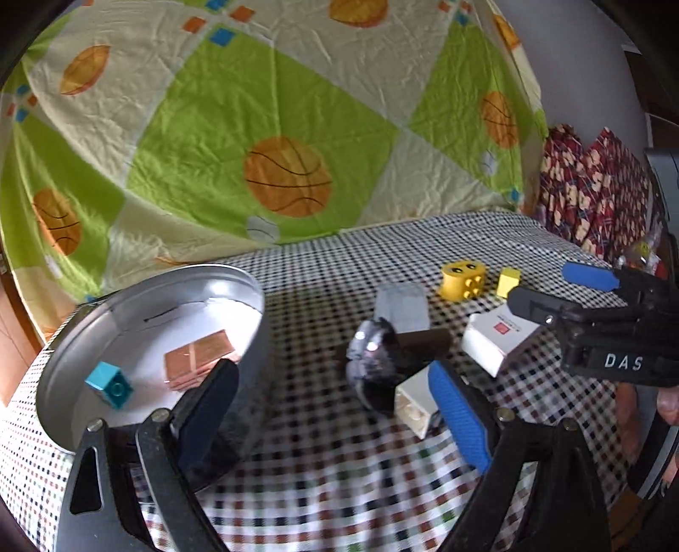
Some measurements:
Operator: Kindly provide the distance between the copper-coloured block at (200, 359) and the spot at (129, 217). In centimetres, please.
Robot: 37.9
Operator: Kindly provide the distance between the spot at (483, 194) and the spot at (202, 85). In centimetres, please.
Robot: 65.1
Operator: Kindly provide the distance between the spot at (278, 119) and the spot at (231, 237). In centimetres, please.
Robot: 23.8
Operator: Kindly provide the distance between the spot at (274, 292) and the spot at (355, 502). In centimetres, please.
Robot: 28.0
Operator: Tell me whether the spot at (202, 85) is closer to the camera than the copper-coloured block at (200, 359). (Y/N)
Robot: N
Operator: what depth is the spot at (274, 292) at
In centimetres, please.
Robot: 34.8
Operator: Given the spot at (231, 237) and the spot at (278, 119), return the one closer to the camera.
Robot: spot at (278, 119)
Operator: Which of these is closer to the viewer: the spot at (129, 217) or the spot at (355, 502)?
Robot: spot at (355, 502)
